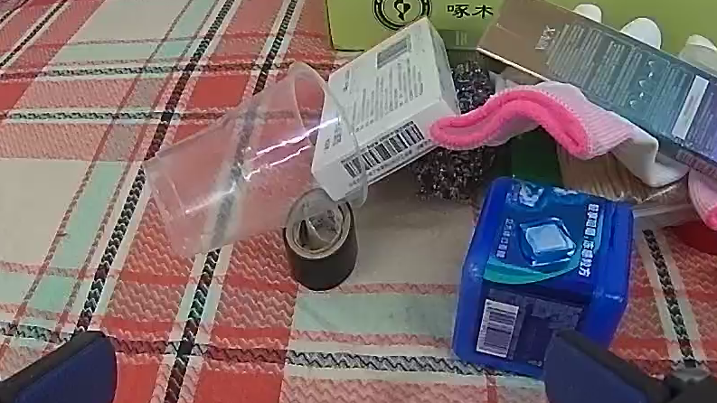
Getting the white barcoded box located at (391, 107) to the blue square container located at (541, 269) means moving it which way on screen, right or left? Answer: right
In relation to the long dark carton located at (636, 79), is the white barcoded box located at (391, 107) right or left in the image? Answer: left
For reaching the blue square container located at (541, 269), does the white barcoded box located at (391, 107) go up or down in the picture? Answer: down
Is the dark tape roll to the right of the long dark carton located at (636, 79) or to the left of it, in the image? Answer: left
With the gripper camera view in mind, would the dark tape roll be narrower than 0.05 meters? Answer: yes
